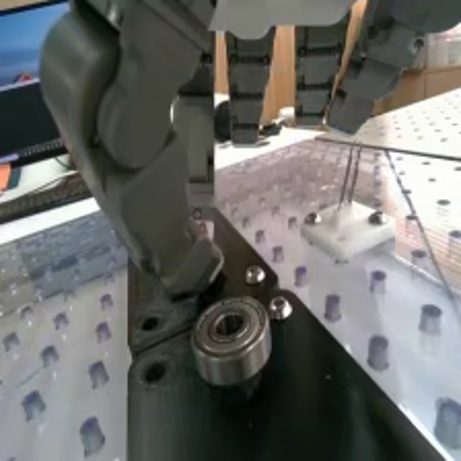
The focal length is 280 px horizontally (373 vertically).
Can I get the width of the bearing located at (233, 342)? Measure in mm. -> 23 mm
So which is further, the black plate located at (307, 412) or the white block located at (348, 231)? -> the white block
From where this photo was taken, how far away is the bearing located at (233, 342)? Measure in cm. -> 8.0 cm
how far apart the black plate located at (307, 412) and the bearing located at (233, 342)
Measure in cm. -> 2.4 cm
